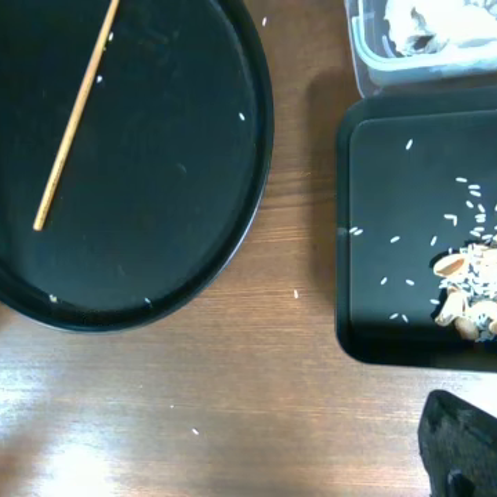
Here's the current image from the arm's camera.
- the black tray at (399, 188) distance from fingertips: 29.7 cm
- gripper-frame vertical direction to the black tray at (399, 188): down
